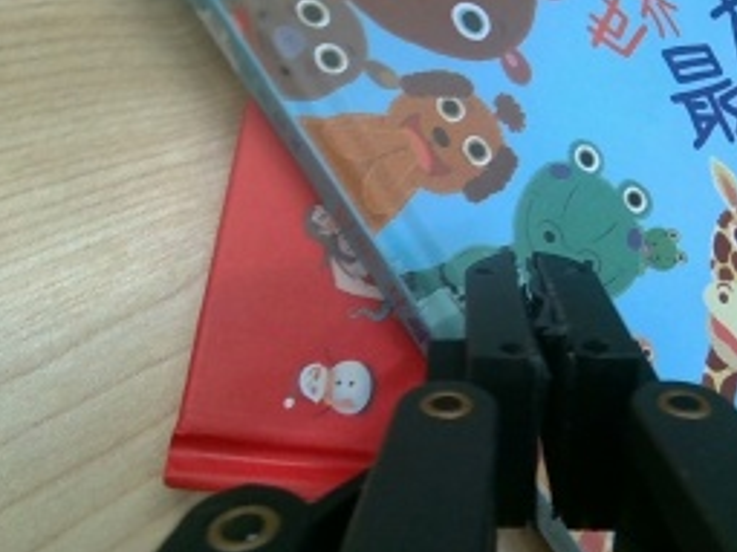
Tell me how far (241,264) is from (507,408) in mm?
59

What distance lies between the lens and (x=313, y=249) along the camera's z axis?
120 mm

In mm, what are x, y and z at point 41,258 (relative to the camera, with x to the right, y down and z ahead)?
(-56, -3, 119)

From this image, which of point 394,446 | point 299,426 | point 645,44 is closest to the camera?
point 394,446

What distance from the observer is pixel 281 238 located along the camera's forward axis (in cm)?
11.9

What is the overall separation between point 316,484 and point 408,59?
8.2 centimetres

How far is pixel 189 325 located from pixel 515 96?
0.079 metres

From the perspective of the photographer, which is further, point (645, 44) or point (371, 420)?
point (645, 44)

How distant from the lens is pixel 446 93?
0.125 m

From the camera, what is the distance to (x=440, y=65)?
126mm

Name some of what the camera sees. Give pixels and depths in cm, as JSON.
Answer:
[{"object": "red book", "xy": [270, 342], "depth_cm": 11.4}]

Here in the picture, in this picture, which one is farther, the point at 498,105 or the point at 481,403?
the point at 498,105

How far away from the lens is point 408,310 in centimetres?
11.5

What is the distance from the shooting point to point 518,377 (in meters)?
0.074

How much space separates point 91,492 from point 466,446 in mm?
75

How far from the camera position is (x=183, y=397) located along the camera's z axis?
10.9 cm

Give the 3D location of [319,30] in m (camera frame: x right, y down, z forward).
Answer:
(-0.009, -0.046, 0.121)

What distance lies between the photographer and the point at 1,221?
11.8 cm
